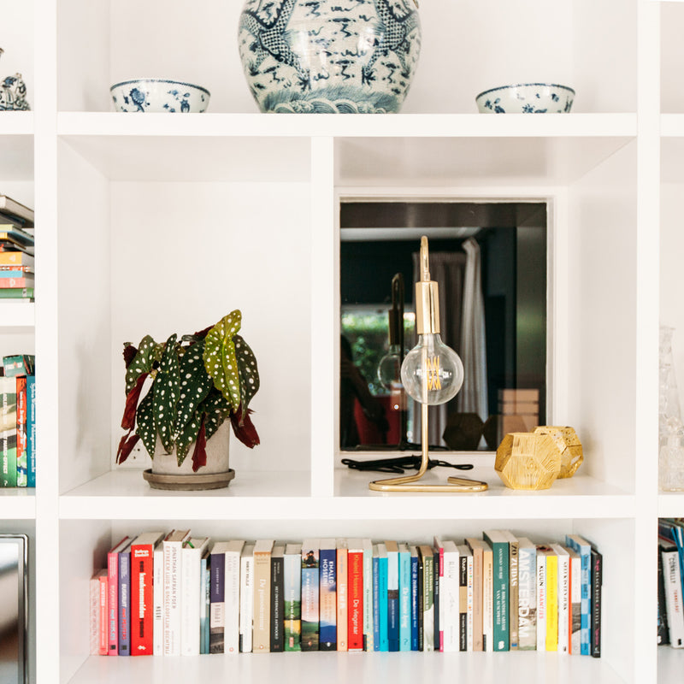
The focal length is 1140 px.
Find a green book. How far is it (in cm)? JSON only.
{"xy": [500, 586], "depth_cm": 204.3}
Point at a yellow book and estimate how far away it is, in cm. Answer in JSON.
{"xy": [551, 601], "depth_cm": 203.9}
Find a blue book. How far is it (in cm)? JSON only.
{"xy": [583, 588], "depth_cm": 203.3}
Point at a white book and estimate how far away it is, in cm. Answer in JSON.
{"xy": [173, 590], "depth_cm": 203.1}
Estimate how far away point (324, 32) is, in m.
1.876
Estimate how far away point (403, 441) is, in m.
2.209
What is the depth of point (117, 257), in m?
2.189
